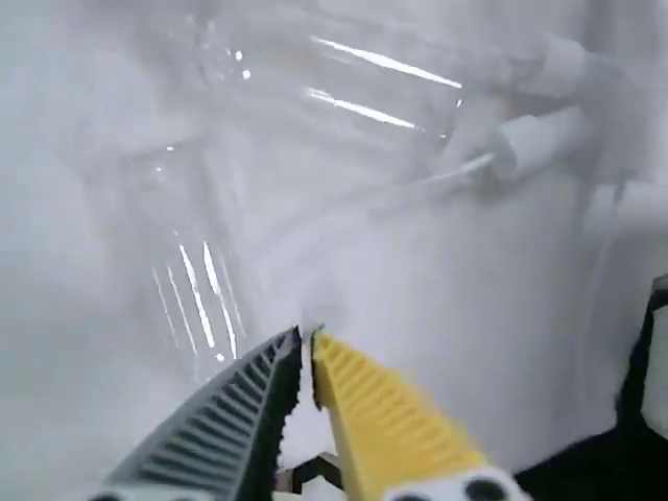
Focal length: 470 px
Camera distance of the box at x=204, y=283? Measure in centimeters. Leave out the unit.
20.8
Give me the range from the camera to the point at x=114, y=88. Measure in centimeters. Leave out the unit.
19.1
Between the box at x=204, y=283 and the point at x=114, y=88, what's the distance? Measure in centimeters. Leave out the unit.
8.7
Straight-line distance, the point at x=277, y=294 to the point at x=480, y=196? Measure in centimeters. Leave out the unit.
10.0
